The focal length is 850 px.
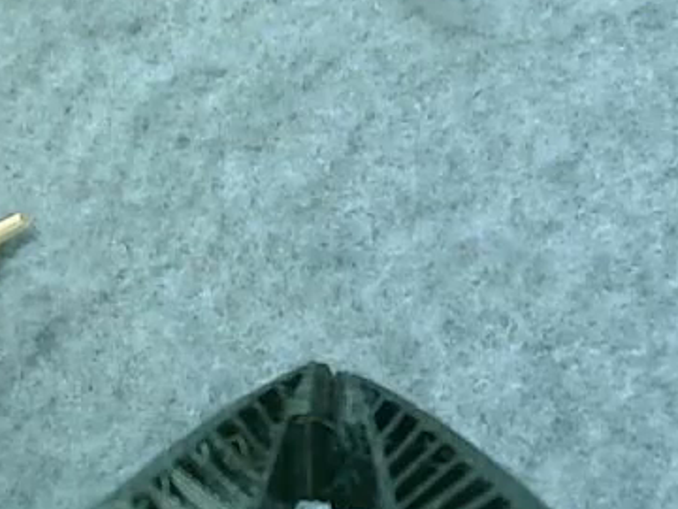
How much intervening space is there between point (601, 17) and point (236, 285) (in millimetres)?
98

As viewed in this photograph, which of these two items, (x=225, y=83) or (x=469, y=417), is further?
(x=225, y=83)

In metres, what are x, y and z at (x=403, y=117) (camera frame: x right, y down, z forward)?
(0.014, -0.030, 0.186)

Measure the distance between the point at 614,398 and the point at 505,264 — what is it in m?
0.033

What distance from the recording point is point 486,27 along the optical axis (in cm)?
18.7

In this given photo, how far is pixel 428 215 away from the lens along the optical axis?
176 millimetres

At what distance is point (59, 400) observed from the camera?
0.614ft

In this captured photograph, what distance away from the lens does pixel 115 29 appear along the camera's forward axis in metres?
0.218

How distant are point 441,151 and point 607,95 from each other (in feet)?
0.119

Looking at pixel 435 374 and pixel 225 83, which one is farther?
pixel 225 83

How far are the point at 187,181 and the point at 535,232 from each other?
80 mm

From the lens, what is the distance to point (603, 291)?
0.160 metres

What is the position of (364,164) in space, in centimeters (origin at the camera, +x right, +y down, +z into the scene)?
(0.6, -2.0, 18.4)

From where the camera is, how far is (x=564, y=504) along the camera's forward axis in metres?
0.151

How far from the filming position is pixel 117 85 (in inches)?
8.34

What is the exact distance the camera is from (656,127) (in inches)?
6.62

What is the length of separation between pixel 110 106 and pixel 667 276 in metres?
0.135

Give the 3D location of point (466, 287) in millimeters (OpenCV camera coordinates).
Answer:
(25, 7, 169)

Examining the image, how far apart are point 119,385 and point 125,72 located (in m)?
0.078

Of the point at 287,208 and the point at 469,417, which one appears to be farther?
the point at 287,208

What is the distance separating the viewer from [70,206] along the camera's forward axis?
0.204m
